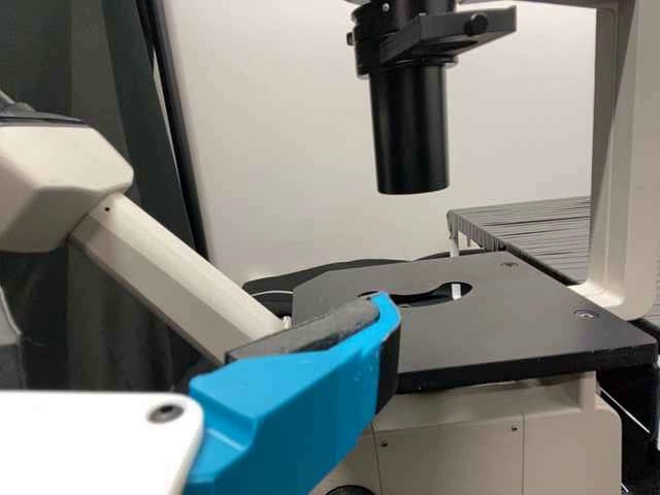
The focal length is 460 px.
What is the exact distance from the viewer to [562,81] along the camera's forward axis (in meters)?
1.035

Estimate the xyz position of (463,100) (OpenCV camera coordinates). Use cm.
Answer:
(31.0, -32.4, 105.4)

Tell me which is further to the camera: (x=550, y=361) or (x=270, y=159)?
(x=270, y=159)

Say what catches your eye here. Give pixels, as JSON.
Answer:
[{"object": "flat black stage", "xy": [495, 319]}]

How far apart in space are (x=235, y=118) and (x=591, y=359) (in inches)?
38.49

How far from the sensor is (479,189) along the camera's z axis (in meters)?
1.100

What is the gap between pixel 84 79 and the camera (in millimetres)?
1024

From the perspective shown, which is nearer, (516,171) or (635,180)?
(635,180)

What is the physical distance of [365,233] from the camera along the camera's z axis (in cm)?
114.2

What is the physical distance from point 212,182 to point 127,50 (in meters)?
0.333

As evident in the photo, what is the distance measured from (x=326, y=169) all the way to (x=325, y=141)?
0.213ft

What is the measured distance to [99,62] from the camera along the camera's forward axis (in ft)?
3.348

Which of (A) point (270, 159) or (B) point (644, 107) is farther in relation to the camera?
(A) point (270, 159)

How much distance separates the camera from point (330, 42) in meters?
1.046

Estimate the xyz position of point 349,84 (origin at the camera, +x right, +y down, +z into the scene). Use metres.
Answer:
(0.051, -0.365, 1.063)

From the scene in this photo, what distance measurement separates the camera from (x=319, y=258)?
116.3 centimetres

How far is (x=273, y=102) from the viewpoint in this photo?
107.9cm

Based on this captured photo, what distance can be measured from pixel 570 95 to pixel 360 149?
1.574ft
